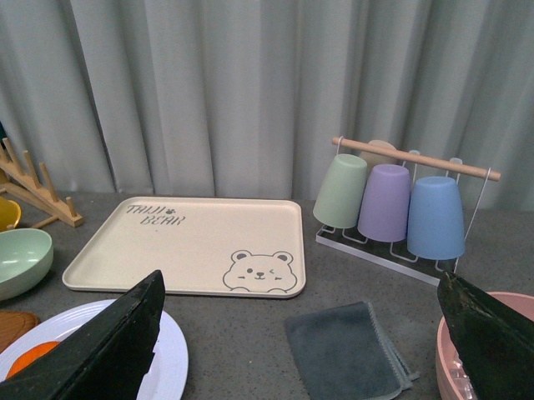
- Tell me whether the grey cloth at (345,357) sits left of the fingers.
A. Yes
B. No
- B
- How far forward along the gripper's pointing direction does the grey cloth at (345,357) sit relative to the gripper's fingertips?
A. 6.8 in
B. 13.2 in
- A
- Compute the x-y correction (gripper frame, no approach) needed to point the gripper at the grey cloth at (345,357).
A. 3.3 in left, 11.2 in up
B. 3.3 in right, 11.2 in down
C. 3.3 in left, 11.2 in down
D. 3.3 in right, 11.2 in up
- B
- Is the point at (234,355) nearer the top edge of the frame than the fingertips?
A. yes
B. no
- B
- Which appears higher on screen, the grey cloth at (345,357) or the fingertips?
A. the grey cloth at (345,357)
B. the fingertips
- B
